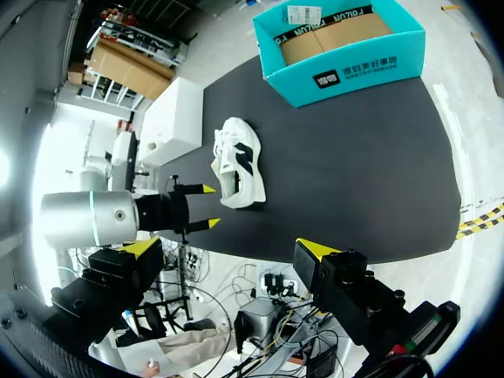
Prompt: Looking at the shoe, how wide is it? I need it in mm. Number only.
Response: 129

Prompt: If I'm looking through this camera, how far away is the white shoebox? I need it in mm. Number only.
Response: 648

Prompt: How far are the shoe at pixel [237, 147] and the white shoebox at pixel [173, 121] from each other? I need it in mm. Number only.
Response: 307

